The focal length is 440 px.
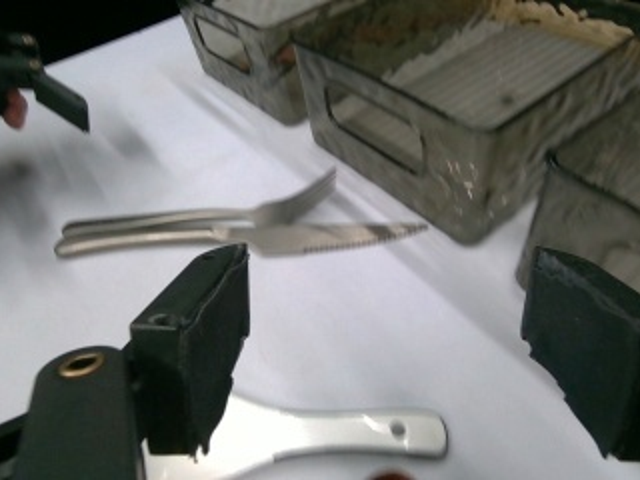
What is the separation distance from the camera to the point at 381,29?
0.313 meters

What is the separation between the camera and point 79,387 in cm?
6.1

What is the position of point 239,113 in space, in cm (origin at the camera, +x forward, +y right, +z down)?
(36.6, -6.7, -10.6)

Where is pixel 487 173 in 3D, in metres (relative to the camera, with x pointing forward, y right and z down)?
(0.195, 0.077, -0.031)

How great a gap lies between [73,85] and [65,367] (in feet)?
1.576

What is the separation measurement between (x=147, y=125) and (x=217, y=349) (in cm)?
34.9

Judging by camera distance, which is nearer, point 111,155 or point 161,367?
point 161,367

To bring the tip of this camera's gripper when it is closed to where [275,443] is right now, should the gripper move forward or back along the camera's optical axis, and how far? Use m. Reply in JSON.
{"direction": "forward", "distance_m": 0.060}

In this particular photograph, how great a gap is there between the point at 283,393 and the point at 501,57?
32.0 cm

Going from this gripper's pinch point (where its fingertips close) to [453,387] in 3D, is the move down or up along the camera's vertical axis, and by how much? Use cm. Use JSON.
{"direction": "down", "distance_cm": 5.7}

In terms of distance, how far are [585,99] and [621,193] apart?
6.3 cm

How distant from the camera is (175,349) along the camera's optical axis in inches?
2.57

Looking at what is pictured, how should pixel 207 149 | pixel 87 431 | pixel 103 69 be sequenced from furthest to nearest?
1. pixel 103 69
2. pixel 207 149
3. pixel 87 431

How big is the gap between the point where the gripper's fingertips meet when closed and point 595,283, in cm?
5.0

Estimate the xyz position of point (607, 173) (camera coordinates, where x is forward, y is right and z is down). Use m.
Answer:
(0.214, 0.147, -0.034)

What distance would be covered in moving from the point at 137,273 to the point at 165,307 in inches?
8.33

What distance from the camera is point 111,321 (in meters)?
0.244

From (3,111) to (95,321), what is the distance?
0.540 ft

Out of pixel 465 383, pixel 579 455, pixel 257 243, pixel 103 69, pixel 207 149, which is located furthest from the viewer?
pixel 103 69

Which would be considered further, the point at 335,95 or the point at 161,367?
the point at 335,95

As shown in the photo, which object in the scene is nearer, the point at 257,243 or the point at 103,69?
the point at 257,243

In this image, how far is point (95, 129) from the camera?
1.278ft

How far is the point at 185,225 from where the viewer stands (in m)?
0.281

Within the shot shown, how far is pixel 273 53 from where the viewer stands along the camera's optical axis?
295mm

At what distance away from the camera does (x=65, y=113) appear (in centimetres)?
30.5

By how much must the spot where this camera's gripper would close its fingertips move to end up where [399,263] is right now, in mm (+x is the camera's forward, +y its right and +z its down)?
(122, 28, 6)

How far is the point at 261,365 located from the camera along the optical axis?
0.209 m
